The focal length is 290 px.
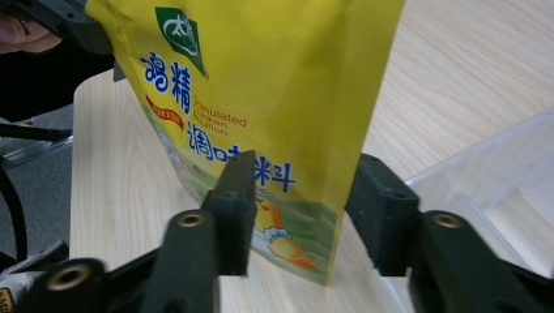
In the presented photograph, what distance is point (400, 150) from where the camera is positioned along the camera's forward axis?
0.790 feet

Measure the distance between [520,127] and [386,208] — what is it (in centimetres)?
11.1

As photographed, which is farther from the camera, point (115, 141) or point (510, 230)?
point (115, 141)

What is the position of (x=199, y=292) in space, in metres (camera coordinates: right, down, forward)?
(-0.013, 0.024, 0.049)

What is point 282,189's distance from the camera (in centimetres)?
12.7

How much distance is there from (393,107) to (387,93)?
0.78 inches

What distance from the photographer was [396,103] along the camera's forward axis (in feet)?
0.881

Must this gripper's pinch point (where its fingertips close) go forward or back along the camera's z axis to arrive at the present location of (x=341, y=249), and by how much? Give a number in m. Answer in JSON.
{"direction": "forward", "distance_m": 0.093}

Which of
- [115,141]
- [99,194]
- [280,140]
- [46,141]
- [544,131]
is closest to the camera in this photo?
[280,140]

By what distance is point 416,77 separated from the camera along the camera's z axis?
0.282 metres

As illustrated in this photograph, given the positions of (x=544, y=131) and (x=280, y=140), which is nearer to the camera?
(x=280, y=140)

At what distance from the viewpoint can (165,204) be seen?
0.251 metres

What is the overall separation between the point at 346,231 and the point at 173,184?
0.520 feet

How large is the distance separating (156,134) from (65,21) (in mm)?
165

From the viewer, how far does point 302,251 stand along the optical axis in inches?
6.57

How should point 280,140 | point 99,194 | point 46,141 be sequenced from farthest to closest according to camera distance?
1. point 46,141
2. point 99,194
3. point 280,140

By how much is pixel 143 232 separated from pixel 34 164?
126.2cm

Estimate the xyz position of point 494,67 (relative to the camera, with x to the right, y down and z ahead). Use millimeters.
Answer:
(212, -86, 273)

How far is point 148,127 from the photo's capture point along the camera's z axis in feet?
1.002

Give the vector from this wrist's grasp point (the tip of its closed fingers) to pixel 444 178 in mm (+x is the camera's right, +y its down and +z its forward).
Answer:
(74, 4, 26)

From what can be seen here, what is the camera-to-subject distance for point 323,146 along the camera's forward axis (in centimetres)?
8.3

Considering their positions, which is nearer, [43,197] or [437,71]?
[437,71]

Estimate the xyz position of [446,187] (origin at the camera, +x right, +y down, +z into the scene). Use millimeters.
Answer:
(90, 16, 149)

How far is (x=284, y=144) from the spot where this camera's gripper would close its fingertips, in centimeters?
1.8

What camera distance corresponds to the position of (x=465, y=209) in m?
0.199

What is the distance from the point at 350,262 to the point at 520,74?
240 mm

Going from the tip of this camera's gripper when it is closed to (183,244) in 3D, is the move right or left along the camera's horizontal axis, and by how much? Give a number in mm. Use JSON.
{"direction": "left", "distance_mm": 28}
